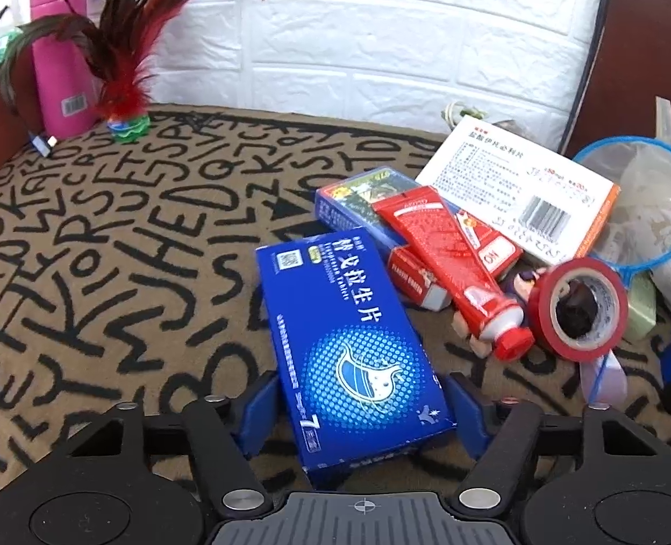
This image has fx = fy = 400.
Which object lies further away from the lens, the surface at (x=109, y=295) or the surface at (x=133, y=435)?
The surface at (x=109, y=295) is the farther one.
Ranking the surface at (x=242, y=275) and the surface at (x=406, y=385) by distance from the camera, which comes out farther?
The surface at (x=242, y=275) is more distant.
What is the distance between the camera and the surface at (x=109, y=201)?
It's 0.257 metres away.
